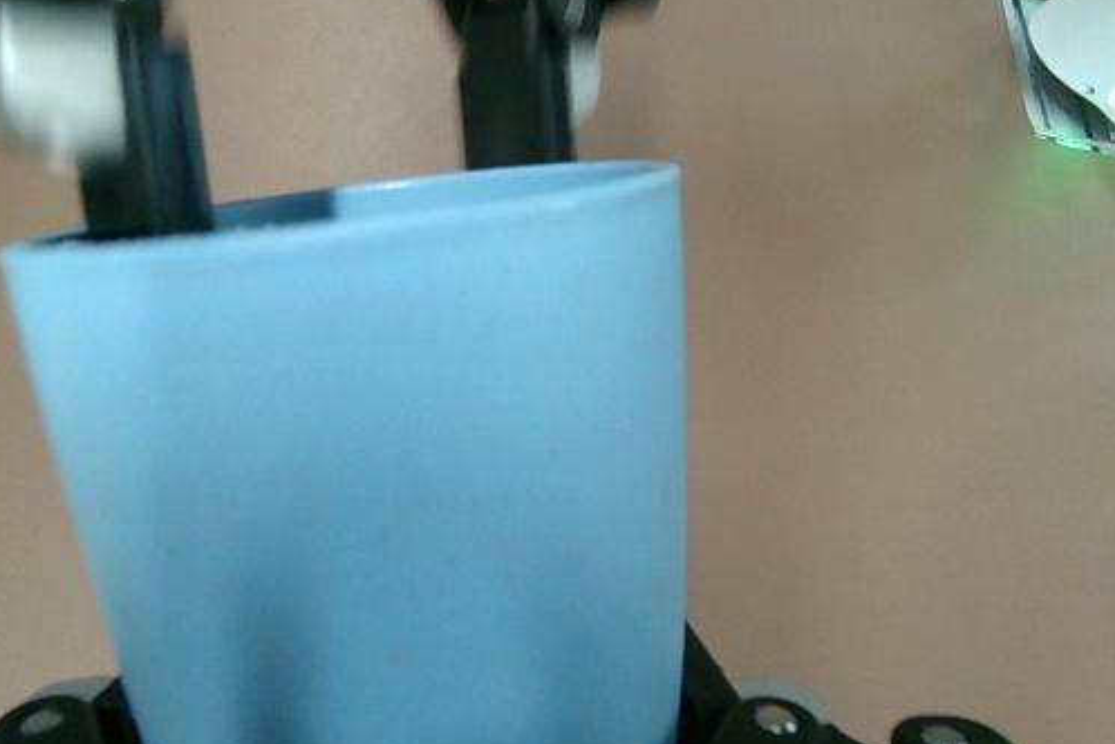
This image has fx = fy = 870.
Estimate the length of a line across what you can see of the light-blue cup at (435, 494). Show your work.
True size ~ 6.7 cm
Edge pixels: (72, 513), (684, 482)
Apparent size = sqrt((684 - 72)**2 + (513 - 482)**2) = 613 px
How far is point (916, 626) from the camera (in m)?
0.476
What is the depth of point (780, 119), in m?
0.660
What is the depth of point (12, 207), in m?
0.537
